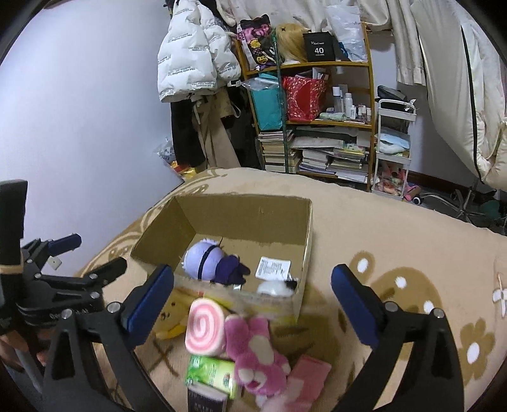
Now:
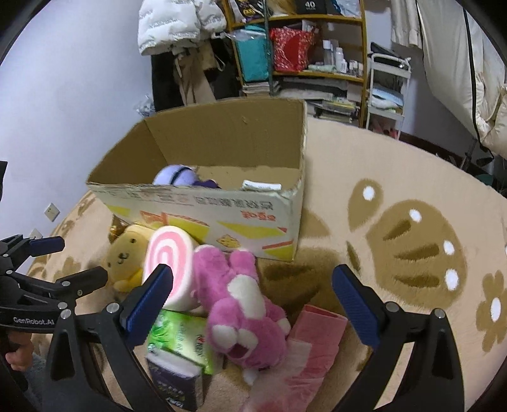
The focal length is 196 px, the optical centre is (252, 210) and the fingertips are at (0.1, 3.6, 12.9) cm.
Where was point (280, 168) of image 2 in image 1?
[291, 245]
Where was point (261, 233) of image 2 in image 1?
[273, 310]
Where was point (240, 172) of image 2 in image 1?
[258, 247]
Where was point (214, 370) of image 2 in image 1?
[235, 396]
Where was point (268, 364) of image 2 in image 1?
[273, 393]
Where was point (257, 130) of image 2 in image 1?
[272, 218]
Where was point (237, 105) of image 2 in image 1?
[255, 198]
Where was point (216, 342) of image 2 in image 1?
[239, 379]
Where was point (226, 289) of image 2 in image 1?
[247, 345]
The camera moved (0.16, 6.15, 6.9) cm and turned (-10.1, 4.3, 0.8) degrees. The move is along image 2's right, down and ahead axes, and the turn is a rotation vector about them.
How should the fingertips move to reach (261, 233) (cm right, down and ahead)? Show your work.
Match in image 1: (273, 310)
Lens distortion: too large to triangulate
Depth ≈ 16.0 cm
Right of the camera = (x - centre x) · depth / focal length = (261 - 252) · 16.0 / 196 = 0.7 cm
Down from the camera = (y - centre y) · depth / focal length = (233 - 210) · 16.0 / 196 = 1.9 cm
Offset = (right, down, depth) - fingertips = (0.7, 1.9, 16.0) - (0.1, 3.6, 12.9) = (0.6, -1.7, 3.1) cm
Would closing now pinch that exact spot? no
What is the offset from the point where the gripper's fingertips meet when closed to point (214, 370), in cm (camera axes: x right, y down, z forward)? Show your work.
Match in image 1: (235, 396)
Lens distortion: too large to triangulate
Depth ≈ 12.2 cm
Right of the camera ≈ -3.3 cm
Down from the camera ≈ 13.5 cm
Offset = (right, down, depth) - fingertips = (-3.3, 13.5, 12.2) - (0.1, 3.6, 12.9) = (-3.4, 9.9, -0.7) cm
Would closing now pinch that exact spot? no
